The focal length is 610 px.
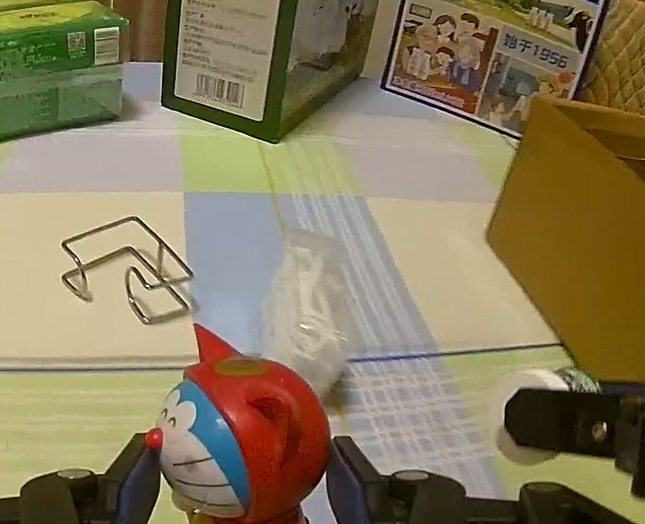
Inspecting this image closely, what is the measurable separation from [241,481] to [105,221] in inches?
12.36

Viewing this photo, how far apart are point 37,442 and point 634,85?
88.3 cm

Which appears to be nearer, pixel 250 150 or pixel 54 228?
pixel 54 228

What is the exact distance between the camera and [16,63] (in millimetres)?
423

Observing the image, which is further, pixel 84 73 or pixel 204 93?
pixel 204 93

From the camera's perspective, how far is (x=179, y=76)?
539mm

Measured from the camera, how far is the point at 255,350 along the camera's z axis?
336mm

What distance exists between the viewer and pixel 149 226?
1.333 feet

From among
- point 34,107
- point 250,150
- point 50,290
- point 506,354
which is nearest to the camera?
point 50,290

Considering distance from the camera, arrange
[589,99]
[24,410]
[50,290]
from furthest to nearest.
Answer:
[589,99] → [50,290] → [24,410]

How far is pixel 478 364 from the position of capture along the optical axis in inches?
14.50

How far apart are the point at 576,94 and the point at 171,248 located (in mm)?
493

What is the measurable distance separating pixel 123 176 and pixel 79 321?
16.5 centimetres

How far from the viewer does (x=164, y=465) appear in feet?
0.442

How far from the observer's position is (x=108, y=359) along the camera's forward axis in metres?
0.307

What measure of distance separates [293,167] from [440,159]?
16.4 cm

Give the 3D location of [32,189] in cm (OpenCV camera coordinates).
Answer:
(-21.4, -5.7, 41.5)

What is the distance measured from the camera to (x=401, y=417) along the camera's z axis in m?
0.320

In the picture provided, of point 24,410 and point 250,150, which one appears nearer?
point 24,410

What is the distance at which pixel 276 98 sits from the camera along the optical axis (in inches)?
20.40

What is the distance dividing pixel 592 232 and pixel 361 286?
158 millimetres

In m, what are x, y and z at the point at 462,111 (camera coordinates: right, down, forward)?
(0.168, -0.179, 0.698)

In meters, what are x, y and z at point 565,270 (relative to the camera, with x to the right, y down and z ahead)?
(0.168, 0.004, 0.396)
